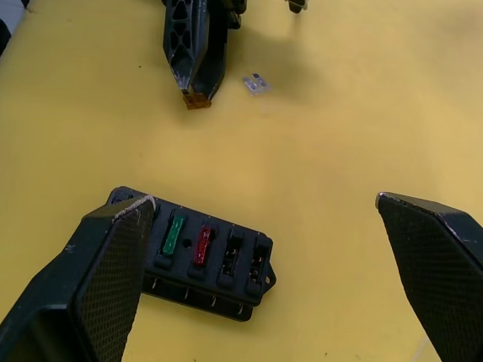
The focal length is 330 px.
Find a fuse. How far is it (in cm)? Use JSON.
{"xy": [168, 249], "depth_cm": 16.1}
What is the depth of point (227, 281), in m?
0.16
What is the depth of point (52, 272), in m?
0.06
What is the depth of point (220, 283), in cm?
16.1
